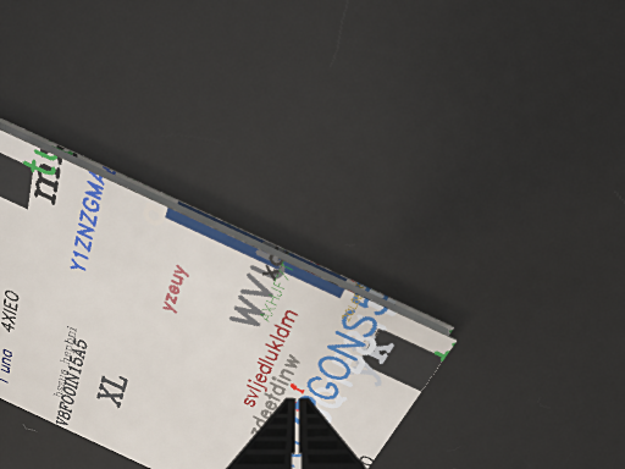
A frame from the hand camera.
true distance the spot at pixel (509,254) to the book near (183,320) (cm):
14.3
the spot at pixel (228,115)–the spot at pixel (363,125) distance (cm):
5.3
front-most of the spot at pixel (374,97), the book near (183,320):
spot at pixel (374,97)
farthest of the spot at pixel (484,462) and the spot at pixel (228,115):
spot at pixel (484,462)
